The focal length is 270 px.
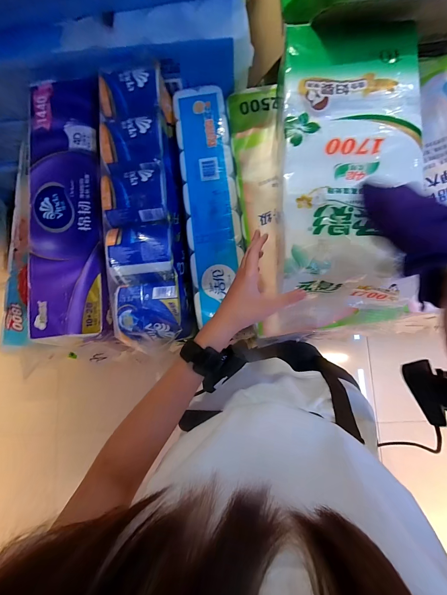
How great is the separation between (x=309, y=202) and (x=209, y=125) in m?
0.287

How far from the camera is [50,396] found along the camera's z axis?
4.607 feet

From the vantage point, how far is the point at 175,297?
1.403 ft

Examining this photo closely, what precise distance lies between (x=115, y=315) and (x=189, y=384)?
0.538ft

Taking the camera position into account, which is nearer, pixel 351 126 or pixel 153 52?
pixel 351 126

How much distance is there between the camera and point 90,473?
0.311 metres

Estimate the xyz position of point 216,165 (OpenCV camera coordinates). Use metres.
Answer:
(-0.013, -0.251, 0.515)

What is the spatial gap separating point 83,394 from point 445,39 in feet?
6.048

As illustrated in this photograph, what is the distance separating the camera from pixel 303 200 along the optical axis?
387mm

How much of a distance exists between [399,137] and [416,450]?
517mm

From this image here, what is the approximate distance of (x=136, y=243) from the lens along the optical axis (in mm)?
433

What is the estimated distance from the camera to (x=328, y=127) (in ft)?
1.301

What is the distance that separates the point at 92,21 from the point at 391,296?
2.228 feet

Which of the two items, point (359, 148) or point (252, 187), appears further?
point (252, 187)

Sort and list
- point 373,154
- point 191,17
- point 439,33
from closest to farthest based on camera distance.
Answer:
1. point 373,154
2. point 191,17
3. point 439,33

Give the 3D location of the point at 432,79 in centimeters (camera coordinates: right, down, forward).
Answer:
(40.1, -41.9, 52.1)

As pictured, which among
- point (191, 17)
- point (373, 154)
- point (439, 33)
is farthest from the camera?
point (439, 33)

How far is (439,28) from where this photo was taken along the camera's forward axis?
0.519 m

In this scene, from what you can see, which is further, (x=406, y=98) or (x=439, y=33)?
(x=439, y=33)

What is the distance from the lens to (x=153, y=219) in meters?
0.457

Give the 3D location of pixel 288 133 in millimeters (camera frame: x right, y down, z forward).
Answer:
(97, -247, 407)

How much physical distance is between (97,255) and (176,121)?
0.310 metres

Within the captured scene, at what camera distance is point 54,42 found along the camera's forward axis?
492 millimetres
